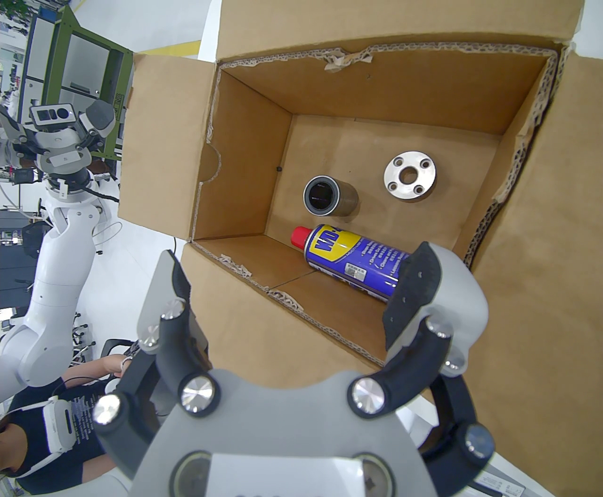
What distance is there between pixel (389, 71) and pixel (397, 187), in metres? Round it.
0.13 m
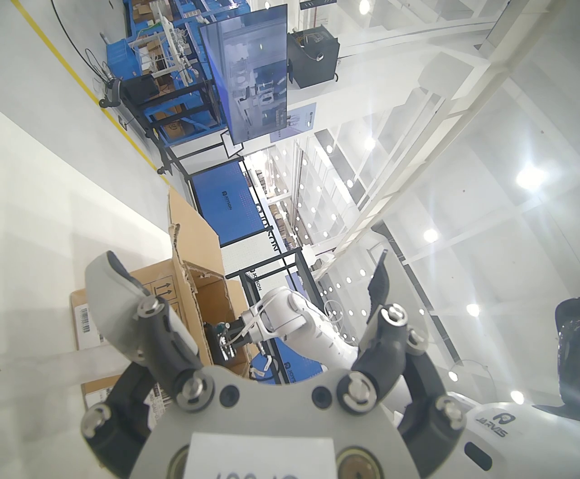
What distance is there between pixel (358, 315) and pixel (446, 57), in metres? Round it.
5.93 m
